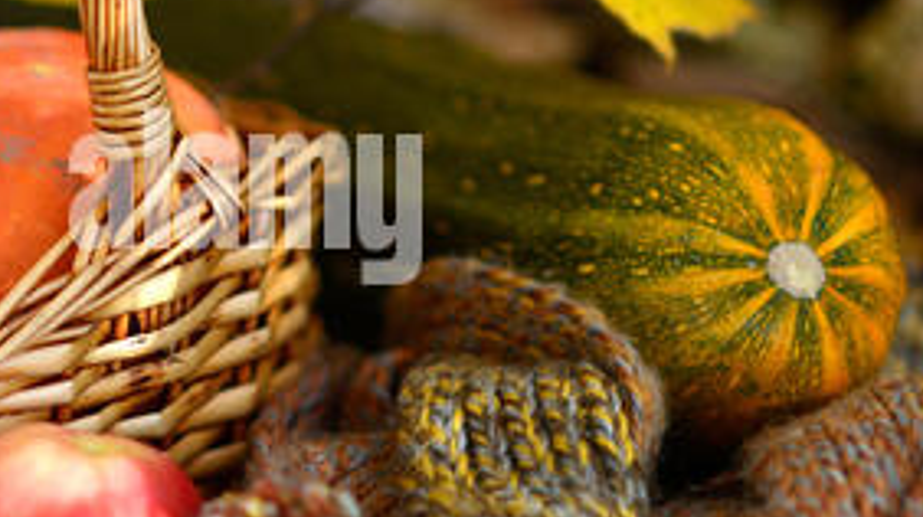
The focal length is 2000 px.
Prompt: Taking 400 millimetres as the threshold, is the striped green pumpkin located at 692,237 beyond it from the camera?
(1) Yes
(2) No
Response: (1)

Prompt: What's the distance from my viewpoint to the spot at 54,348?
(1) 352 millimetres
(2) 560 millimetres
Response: (2)

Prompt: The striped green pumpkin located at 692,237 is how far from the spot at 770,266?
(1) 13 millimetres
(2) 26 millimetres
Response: (2)

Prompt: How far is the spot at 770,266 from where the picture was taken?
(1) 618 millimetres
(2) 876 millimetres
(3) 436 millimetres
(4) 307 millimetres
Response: (1)

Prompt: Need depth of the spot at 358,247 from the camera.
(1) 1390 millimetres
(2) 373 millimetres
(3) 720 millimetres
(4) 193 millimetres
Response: (3)

